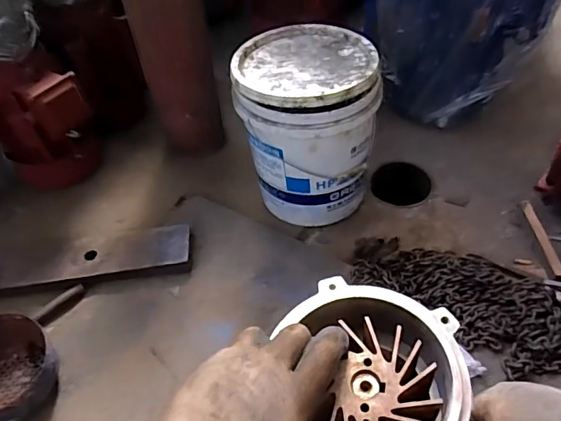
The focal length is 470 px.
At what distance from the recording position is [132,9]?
995 millimetres

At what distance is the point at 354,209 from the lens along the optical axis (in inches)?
42.85

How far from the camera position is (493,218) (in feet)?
3.528

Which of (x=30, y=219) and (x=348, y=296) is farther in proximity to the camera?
(x=30, y=219)

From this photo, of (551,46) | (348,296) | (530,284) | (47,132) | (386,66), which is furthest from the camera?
(551,46)

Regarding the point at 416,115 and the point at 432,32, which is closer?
the point at 432,32

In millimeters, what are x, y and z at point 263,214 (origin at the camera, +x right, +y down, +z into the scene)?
(-39, 10, 1132)

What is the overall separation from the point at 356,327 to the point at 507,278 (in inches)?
26.02

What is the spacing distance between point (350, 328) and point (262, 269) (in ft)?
1.900

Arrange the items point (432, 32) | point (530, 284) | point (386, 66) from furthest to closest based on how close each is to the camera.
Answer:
point (386, 66) → point (432, 32) → point (530, 284)

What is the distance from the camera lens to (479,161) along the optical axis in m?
1.189

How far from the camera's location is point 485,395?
0.432m

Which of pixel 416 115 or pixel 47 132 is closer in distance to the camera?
pixel 47 132

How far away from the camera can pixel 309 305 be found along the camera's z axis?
41.0cm

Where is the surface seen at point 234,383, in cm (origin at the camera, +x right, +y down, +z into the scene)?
(-3.2, 12.2, 33.8)

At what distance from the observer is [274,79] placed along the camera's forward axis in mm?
903

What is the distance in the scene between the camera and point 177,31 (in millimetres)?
1025

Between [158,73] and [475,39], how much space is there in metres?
0.743

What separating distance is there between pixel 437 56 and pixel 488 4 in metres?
0.172

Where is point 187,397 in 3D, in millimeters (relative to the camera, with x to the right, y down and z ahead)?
(-65, 132, 339)

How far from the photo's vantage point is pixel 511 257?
3.253ft

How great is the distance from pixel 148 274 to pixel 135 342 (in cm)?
14.0

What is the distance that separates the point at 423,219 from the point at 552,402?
0.711 meters
